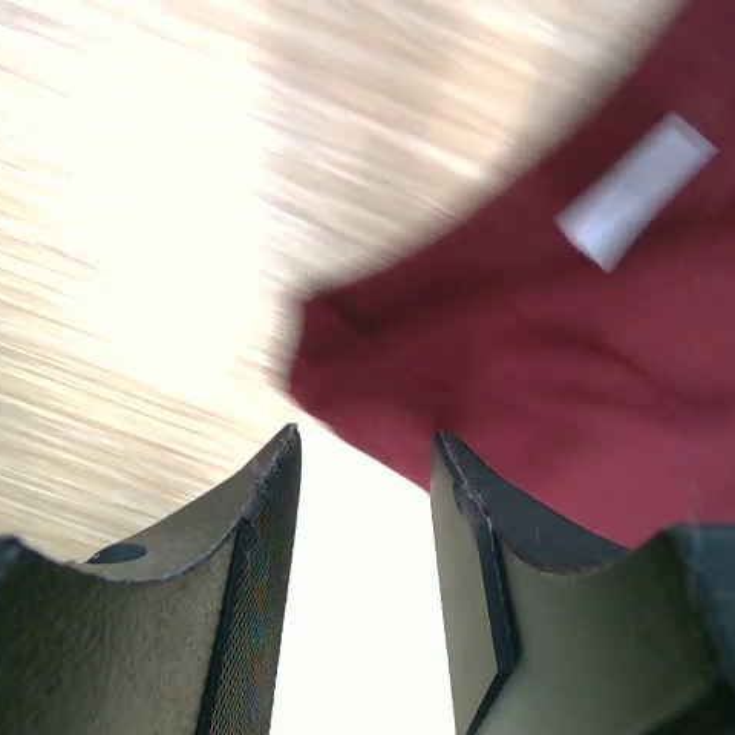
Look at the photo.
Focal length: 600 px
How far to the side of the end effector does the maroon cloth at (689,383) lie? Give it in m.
right by 0.090 m
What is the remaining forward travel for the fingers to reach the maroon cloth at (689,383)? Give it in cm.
~2.3 cm
